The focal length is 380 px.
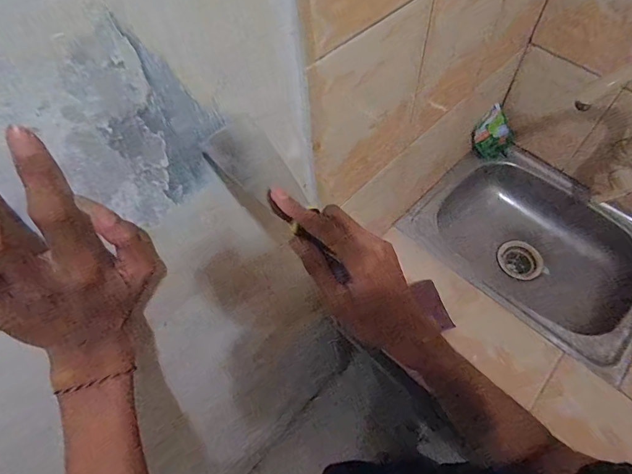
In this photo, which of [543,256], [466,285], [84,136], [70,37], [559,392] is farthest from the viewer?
[543,256]

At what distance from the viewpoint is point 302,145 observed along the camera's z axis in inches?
16.16

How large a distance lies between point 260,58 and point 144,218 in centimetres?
15.8

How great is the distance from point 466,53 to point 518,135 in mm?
402

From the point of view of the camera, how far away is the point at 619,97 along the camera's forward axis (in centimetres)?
66.4

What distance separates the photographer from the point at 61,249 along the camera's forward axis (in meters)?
0.259

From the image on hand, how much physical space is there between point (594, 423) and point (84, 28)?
79.1cm

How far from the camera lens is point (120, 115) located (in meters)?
0.258

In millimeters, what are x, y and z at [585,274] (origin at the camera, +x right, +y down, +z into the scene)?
(604, 84, 795)

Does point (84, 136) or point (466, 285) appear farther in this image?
point (466, 285)

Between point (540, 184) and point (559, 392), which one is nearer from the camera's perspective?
point (559, 392)

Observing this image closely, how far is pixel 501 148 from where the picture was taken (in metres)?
0.882

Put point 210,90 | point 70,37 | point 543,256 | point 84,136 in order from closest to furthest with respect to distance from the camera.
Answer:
point 70,37 < point 84,136 < point 210,90 < point 543,256

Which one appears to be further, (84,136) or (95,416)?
(95,416)

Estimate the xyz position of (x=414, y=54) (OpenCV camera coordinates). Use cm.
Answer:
(12.1, -22.2, 45.6)

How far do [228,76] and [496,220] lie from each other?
80.8 cm

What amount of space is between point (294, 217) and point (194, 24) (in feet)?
0.487

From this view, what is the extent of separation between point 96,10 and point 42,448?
382 mm

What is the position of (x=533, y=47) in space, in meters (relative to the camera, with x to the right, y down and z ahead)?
(0.442, -0.384, 0.731)

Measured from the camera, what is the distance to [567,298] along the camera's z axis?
79.9 cm

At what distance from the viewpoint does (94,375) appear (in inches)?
12.50

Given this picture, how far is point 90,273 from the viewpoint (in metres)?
0.278

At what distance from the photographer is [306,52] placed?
0.328m
